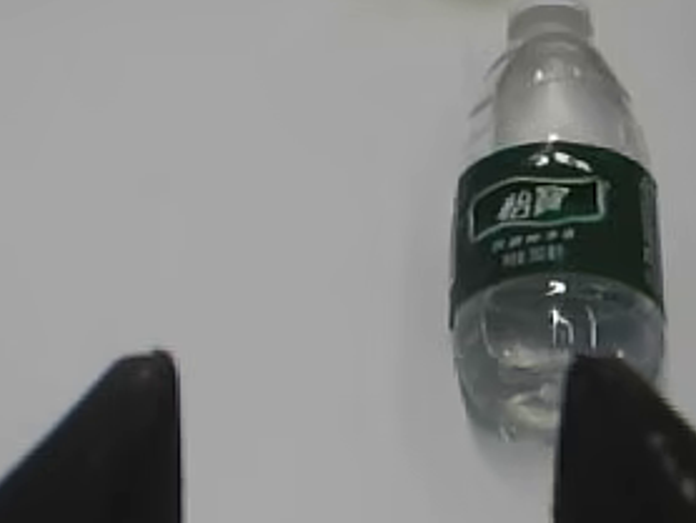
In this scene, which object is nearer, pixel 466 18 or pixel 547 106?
pixel 547 106

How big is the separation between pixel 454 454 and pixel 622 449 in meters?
0.29

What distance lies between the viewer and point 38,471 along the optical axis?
0.10 m

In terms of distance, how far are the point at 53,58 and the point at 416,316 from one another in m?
0.19

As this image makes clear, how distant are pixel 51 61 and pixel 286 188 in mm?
118

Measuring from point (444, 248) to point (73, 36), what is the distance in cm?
18.3

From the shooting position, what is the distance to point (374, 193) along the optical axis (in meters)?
0.45

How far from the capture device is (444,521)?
37.7 cm

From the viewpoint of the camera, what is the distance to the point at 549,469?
0.39 meters

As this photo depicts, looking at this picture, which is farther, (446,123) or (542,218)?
(446,123)

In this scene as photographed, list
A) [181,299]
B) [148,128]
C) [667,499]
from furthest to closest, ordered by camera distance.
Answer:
1. [148,128]
2. [181,299]
3. [667,499]

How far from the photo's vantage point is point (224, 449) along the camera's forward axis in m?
0.39

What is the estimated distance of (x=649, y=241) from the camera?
15.15 inches

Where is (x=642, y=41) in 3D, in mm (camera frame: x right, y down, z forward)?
(119, -89, 494)

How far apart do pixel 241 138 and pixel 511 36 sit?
109mm

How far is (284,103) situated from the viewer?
0.47 m

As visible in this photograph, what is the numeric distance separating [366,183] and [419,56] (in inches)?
2.74

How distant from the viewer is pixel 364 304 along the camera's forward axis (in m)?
0.42

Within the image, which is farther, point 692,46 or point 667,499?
point 692,46

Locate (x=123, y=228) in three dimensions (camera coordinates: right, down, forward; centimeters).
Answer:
(-8.0, -1.2, 44.1)

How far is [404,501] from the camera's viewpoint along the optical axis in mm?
381

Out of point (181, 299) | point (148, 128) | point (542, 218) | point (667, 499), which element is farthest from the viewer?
point (148, 128)

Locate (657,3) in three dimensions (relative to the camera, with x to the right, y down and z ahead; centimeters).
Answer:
(12.9, -10.7, 50.6)
